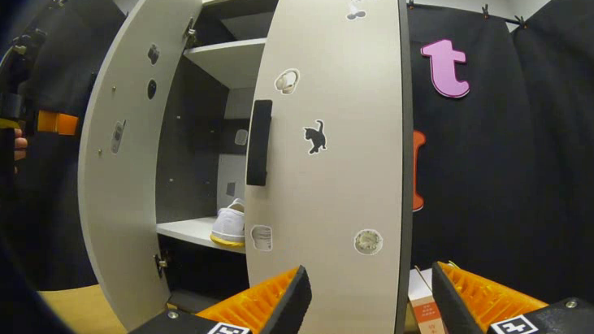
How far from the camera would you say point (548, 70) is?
About 57.5 cm.
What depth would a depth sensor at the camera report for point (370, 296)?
About 37.8 cm.
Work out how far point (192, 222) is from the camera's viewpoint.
About 64.3 cm.
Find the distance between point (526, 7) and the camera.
About 92.2 cm.
